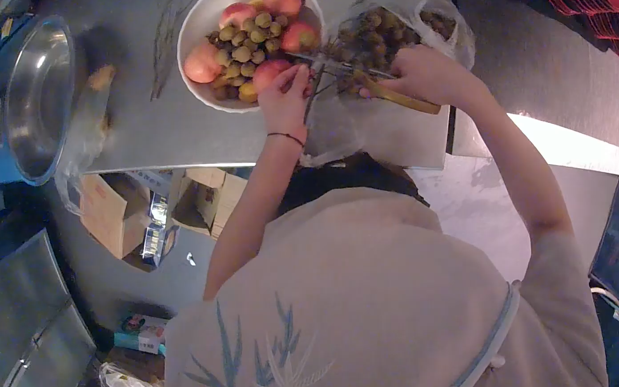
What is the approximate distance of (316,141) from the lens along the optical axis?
419 mm

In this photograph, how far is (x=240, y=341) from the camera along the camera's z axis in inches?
6.88

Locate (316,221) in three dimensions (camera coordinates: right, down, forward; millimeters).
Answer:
(6, 26, 256)

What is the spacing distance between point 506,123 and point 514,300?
19.5cm

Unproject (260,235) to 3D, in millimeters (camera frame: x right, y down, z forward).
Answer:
(-62, 52, 338)

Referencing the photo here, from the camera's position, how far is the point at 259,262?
0.226 metres

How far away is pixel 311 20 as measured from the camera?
1.215ft

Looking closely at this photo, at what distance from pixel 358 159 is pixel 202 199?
1009 millimetres

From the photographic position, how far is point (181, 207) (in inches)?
44.93

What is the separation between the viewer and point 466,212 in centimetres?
137.2

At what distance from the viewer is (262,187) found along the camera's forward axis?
33.4 cm

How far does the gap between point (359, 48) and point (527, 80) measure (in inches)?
16.50

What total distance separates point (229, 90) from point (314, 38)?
0.546 ft

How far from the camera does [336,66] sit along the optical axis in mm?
382

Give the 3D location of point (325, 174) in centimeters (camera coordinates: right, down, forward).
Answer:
(2.8, -3.4, 48.6)

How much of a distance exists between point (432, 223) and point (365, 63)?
26.2cm

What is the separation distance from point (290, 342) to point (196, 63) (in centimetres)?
40.9

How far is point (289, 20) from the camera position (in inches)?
14.45
